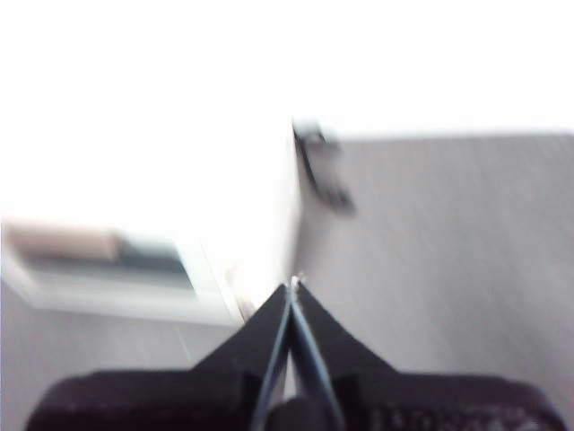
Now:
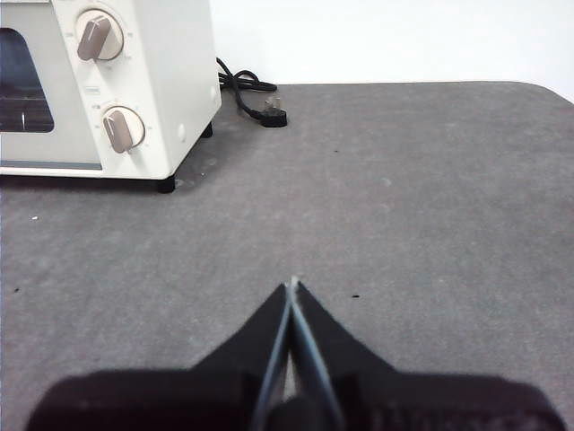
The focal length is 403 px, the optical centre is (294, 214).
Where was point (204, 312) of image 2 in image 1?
out of view
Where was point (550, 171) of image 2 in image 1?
out of view
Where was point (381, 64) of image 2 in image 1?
[446, 117]
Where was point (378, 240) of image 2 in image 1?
hidden
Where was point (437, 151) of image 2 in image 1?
[489, 256]
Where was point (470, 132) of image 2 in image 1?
[522, 226]
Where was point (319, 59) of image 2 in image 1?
[386, 113]
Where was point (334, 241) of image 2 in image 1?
hidden
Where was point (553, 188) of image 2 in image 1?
out of view
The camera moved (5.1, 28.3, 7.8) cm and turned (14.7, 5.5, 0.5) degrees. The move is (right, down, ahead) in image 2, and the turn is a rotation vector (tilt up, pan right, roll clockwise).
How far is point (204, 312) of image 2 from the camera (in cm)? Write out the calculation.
Same point in image 1: out of view, so can't triangulate
Depth ≈ 27.9 cm
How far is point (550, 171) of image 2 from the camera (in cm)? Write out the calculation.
Same point in image 1: out of view, so can't triangulate
Depth ≈ 44.7 cm
